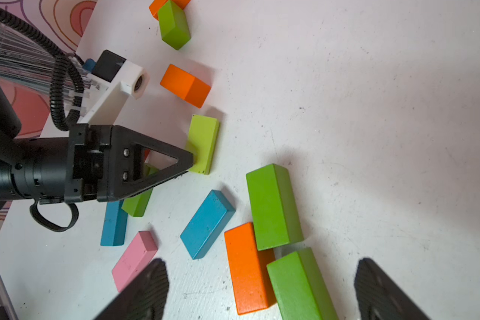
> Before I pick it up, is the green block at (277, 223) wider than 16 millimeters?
Yes.
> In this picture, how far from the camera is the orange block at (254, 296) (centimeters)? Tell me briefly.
The distance between the lens and the orange block at (254, 296) is 19.3 centimeters.
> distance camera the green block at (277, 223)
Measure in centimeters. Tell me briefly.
The green block at (277, 223) sits 19.8 centimeters from the camera.
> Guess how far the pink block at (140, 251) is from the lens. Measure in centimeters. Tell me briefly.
The pink block at (140, 251) lies at roughly 28.7 centimeters from the camera.
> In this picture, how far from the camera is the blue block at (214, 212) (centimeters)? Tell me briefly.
Looking through the camera, the blue block at (214, 212) is about 25.2 centimeters away.
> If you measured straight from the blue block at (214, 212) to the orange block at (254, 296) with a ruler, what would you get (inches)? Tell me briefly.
The distance from the blue block at (214, 212) to the orange block at (254, 296) is 3.3 inches.
